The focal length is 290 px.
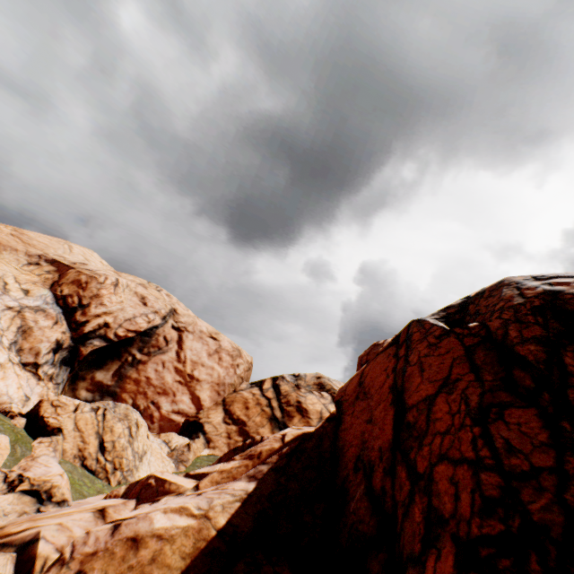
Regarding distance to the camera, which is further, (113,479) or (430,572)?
(113,479)

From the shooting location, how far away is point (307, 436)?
44.4 ft

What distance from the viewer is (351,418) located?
13328mm

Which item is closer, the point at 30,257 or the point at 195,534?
the point at 195,534

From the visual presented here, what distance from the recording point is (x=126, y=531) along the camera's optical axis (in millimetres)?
8945

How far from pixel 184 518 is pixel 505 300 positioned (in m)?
13.8

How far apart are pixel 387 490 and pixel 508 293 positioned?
27.8ft

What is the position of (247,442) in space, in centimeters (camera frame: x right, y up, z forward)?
(-261, -1040, 1919)

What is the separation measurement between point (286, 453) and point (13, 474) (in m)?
14.8

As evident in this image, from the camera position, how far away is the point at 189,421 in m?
35.0

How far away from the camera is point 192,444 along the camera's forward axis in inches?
1203

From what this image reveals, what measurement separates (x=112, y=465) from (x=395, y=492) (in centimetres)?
2140

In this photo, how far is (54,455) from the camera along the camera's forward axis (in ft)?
61.0

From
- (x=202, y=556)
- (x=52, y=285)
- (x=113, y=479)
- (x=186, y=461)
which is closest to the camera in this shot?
(x=202, y=556)

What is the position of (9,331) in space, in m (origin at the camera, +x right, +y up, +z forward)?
(-26.02, -4.16, 26.91)

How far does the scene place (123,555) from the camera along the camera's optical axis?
837 centimetres

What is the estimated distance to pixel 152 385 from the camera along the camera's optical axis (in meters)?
35.3

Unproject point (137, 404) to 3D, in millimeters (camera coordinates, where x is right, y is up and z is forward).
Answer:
(-17577, -13776, 33781)

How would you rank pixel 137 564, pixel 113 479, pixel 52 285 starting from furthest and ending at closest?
pixel 52 285
pixel 113 479
pixel 137 564

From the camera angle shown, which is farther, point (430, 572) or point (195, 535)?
point (195, 535)

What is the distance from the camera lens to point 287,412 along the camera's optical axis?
36.2 m

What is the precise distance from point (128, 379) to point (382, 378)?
3235 cm

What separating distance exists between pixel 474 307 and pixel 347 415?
299 inches
